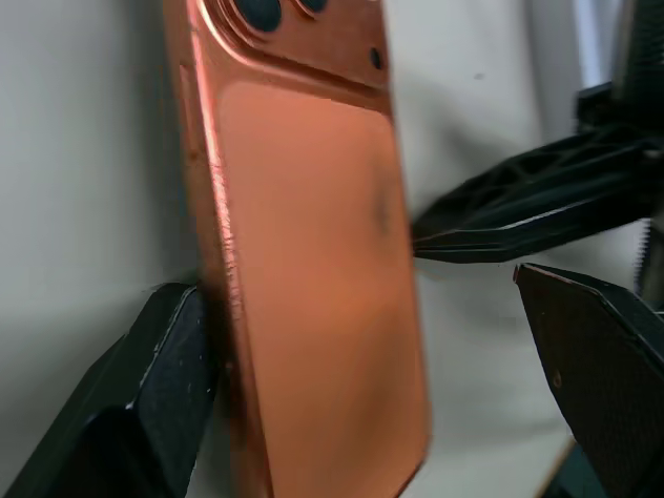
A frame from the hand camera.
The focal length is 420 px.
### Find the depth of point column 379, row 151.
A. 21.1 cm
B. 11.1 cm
B

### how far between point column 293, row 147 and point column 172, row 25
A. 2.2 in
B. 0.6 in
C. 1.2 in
C

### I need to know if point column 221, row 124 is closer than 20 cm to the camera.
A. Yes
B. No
A

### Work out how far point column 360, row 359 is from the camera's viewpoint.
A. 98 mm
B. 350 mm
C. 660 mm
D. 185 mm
A

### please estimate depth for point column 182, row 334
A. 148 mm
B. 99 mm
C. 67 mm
C

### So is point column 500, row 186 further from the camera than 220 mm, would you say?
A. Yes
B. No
B

